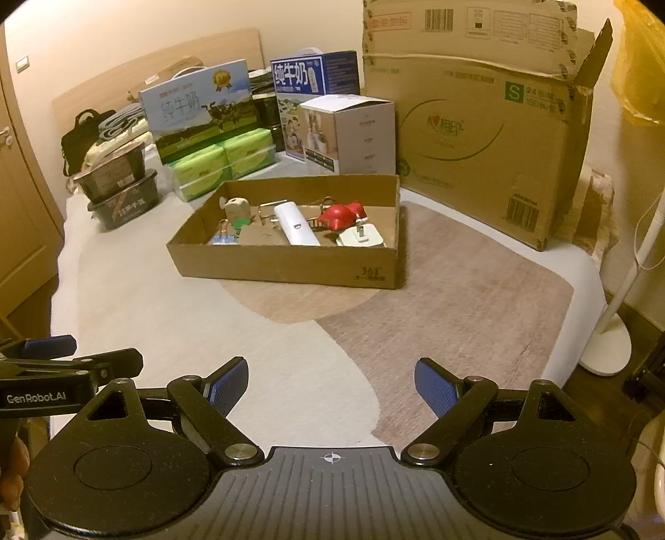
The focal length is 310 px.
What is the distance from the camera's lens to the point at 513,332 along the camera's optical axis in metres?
0.32

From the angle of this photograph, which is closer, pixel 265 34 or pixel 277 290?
pixel 277 290

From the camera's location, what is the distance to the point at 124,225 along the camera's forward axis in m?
0.64

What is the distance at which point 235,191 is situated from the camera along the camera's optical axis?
0.57 m

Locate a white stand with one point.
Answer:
(611, 332)

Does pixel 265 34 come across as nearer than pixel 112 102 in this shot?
No

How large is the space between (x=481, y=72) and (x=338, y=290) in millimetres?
380

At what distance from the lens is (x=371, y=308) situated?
0.38 m

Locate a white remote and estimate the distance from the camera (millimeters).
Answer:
(296, 224), 465 millimeters

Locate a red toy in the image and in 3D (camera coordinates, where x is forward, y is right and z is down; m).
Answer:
[339,216], at (0.447, 0.011, -0.104)

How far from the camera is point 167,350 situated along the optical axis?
0.36m

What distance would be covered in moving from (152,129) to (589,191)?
3.483ft

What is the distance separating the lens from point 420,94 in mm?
434

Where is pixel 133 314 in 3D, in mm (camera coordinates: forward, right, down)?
(410, -306, 42)

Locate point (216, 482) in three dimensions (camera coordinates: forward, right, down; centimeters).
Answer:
(4.7, -2.2, 3.7)

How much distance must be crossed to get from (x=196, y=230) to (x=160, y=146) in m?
0.31

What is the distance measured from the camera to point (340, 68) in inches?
20.28

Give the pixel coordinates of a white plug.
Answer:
(362, 239)

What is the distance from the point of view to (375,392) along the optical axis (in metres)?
0.30

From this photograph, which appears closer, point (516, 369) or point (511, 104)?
point (516, 369)

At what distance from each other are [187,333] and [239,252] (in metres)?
0.13

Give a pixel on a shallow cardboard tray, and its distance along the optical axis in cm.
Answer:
[287,266], 39.9 cm
